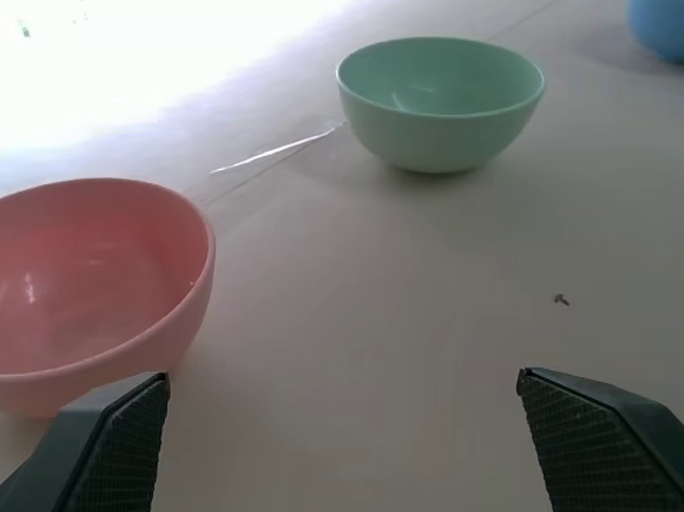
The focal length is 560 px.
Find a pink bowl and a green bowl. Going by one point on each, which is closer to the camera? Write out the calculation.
Pink bowl: at (64, 288), depth ≈ 29.6 cm
Green bowl: at (450, 90), depth ≈ 41.3 cm
Compare the depths: 29.6 < 41.3
Closer: pink bowl
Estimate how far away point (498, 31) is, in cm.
56.3
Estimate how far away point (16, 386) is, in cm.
19.1
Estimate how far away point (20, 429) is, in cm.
24.9
